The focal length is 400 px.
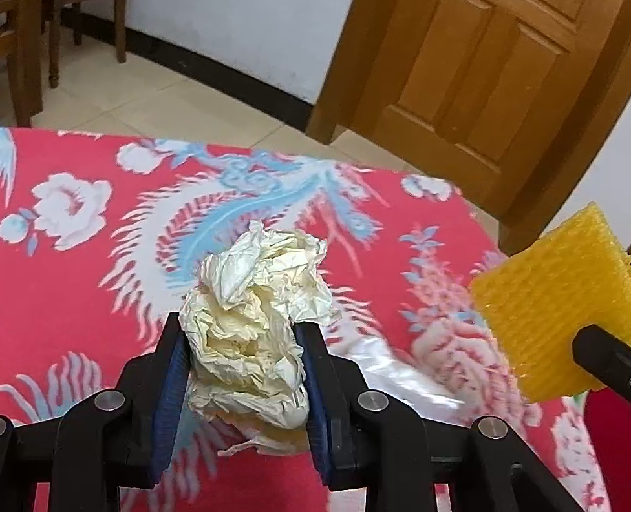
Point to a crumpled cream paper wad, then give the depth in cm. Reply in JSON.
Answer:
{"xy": [255, 323], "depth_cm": 10.6}

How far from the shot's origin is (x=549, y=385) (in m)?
0.170

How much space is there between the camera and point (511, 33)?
116.1 cm

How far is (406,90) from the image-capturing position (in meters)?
1.456

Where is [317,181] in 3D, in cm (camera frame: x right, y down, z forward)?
(0.2, -6.6, 35.0)

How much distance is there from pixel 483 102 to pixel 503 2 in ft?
1.311

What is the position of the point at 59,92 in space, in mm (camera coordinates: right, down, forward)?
(-962, -622, 1204)

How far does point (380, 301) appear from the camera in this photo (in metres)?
0.278

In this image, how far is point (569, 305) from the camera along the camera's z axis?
15.4 cm

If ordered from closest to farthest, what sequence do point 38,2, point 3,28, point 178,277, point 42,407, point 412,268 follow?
point 42,407, point 178,277, point 412,268, point 3,28, point 38,2

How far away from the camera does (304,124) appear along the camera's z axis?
1.496 m

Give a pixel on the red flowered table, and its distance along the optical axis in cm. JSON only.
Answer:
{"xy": [10, 297], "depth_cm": 17.5}

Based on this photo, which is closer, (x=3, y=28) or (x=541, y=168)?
(x=3, y=28)

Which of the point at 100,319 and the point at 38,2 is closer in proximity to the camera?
the point at 100,319

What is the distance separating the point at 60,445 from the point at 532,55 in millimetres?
1594

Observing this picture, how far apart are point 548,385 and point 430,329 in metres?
0.114

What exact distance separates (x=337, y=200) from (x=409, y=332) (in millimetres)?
132

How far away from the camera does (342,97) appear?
1.380 meters

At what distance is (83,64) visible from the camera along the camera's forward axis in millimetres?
1382

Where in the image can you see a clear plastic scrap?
(391, 374)
